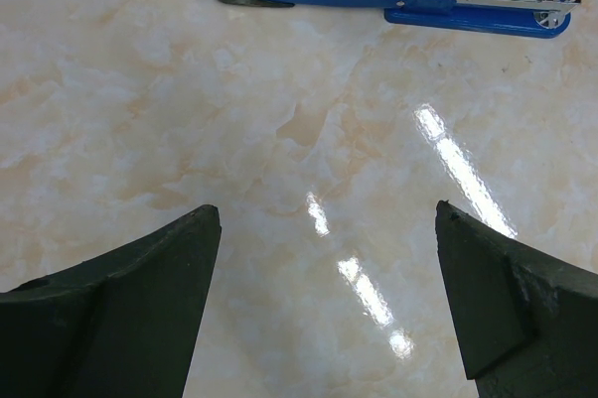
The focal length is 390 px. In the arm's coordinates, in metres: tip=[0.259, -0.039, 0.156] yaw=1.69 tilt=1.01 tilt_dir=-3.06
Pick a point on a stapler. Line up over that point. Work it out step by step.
Stapler: pixel (523, 2)
Where the gripper would land: (315, 215)
Offset right in the image ≈ 0.156 m
Offset up in the image ≈ 0.162 m
Image right, in the arm's axes = (cos(yaw), sin(yaw)) = (cos(1.69), sin(1.69)) = (-0.119, 0.993)
Image up, in the arm's axes = (-sin(yaw), cos(yaw)) = (-0.993, -0.119)
Move = offset right × image right + offset up × image up = 0.156 × (-0.119, 0.993) + 0.162 × (-0.993, -0.119) = (-0.179, 0.136) m
Goal = tip + move = (0.259, -0.039) + (-0.179, 0.136) = (0.080, 0.097) m
Distance to move = √((-0.179)² + 0.136²) = 0.225 m
Lined up already (within 0.02 m)? 0.225 ≥ 0.02, so no
